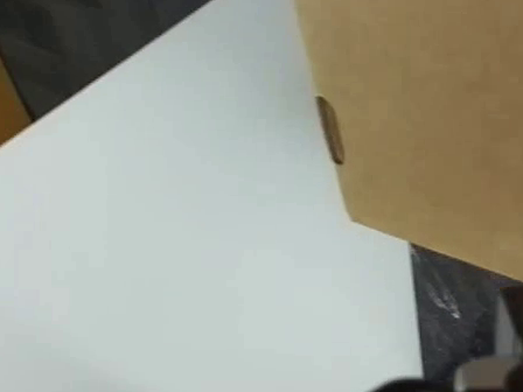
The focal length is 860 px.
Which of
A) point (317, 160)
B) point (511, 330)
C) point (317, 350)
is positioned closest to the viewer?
point (511, 330)

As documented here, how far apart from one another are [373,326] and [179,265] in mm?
215

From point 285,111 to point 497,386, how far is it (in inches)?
35.35

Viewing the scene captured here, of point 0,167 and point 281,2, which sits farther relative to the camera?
point 281,2

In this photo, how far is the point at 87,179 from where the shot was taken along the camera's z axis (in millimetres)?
994

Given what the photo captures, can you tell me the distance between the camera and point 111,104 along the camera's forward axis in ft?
3.636

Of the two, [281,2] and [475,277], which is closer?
[475,277]

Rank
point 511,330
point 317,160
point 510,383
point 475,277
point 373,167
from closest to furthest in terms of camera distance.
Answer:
point 510,383 → point 511,330 → point 373,167 → point 475,277 → point 317,160

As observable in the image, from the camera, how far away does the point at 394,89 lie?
1.195 ft

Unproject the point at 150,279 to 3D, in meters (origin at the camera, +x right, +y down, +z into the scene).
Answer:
(-0.103, 0.081, 0.842)

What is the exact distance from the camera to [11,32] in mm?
3032

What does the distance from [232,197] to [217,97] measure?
20.1cm

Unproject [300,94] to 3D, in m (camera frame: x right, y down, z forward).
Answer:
(0.049, -0.121, 1.041)

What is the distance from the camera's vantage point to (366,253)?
2.641ft

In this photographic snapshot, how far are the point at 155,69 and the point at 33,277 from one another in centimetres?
37.7

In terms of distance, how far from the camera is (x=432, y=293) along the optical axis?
1.998ft

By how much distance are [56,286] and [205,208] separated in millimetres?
165

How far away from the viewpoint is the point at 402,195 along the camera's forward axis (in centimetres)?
40.6

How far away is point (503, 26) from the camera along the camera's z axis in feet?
0.996

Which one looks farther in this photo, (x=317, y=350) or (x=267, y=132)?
(x=267, y=132)

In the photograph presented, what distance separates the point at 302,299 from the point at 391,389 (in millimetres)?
662

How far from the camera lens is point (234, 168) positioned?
95.4cm

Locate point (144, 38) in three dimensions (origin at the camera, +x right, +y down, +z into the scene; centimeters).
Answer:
(-31.1, -42.6, 246.6)
